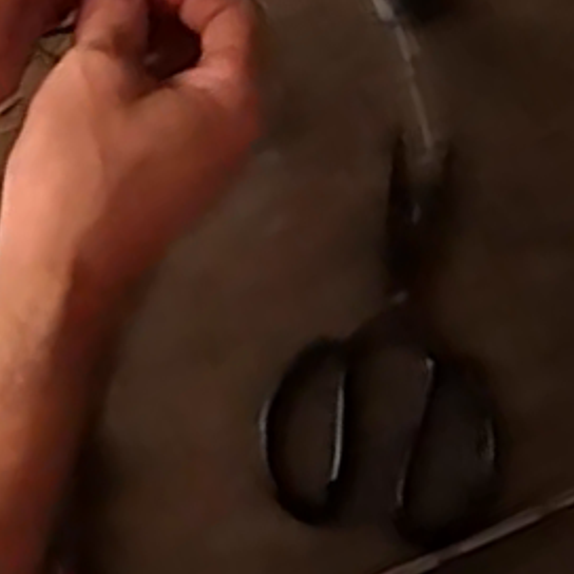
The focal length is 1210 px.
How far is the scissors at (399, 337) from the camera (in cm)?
64.3
